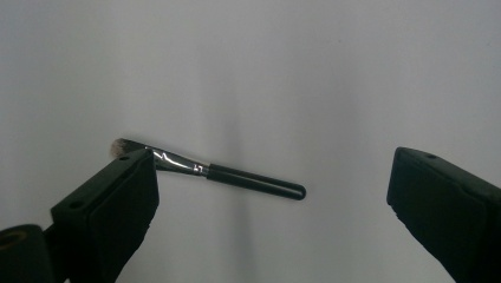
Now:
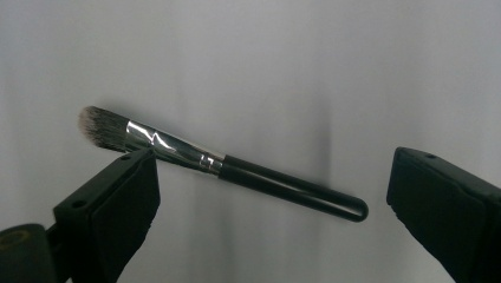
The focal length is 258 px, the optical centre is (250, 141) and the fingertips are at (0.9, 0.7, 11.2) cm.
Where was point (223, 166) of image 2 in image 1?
[210, 171]
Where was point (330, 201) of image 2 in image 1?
[280, 185]
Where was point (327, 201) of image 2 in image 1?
[277, 185]
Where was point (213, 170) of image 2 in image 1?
[203, 173]
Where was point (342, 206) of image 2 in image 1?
[288, 189]
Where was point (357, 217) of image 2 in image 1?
[299, 196]
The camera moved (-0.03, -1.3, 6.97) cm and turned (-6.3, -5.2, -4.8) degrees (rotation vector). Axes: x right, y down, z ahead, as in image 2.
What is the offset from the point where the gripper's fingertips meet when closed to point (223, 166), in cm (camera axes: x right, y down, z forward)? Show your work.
Same point in image 1: (210, 171)
Lens distortion: small
Corrected for the turn = (210, 171) rotated by (6.3, 5.2, 4.8) degrees = (233, 140)
Disparity in y = 140 - 166 = -26 px
Pixels from centre = 140 - 141 = -1 px
Depth = (focal length × move down - pixels from centre × move ahead) / disparity = (258 × (-1.3) - (-1) × 6.97) / (-26) = (-335.4 - (-6.97)) / (-26) = -328.43 / (-26) = 12.6 cm
Right of the camera = (x - centre x) × depth / focal length = (223 - 250) × 12.6 / 258 = -1.3 cm
Down from the camera = (y - centre y) × depth / focal length = (166 - 141) × 12.6 / 258 = 1.2 cm
Offset = (right, down, depth) - fingertips = (-1.3, 1.2, 12.6) - (0.9, 0.7, 11.2) = (-2.2, 0.5, 1.4) cm
Is that point where the fingertips would close? maybe
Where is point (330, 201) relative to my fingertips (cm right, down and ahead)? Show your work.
Same point in image 1: (280, 185)
Lens distortion: small
Corrected for the turn = (280, 185) rotated by (6.3, 5.2, 4.8) degrees = (301, 160)
Disparity in y = 160 - 201 = -41 px
Pixels from centre = 160 - 141 = 19 px
Depth = (focal length × move down - pixels from centre × move ahead) / disparity = (258 × (-1.3) - 19 × 6.97) / (-41) = (-335.4 - 132.43) / (-41) = -467.83 / (-41) = 11.4 cm
Right of the camera = (x - centre x) × depth / focal length = (330 - 250) × 11.4 / 258 = 3.5 cm
Down from the camera = (y - centre y) × depth / focal length = (201 - 141) × 11.4 / 258 = 2.7 cm
Offset = (right, down, depth) - fingertips = (3.5, 2.7, 11.4) - (0.9, 0.7, 11.2) = (2.6, 2.0, 0.2) cm
Is that point where the fingertips would close? no
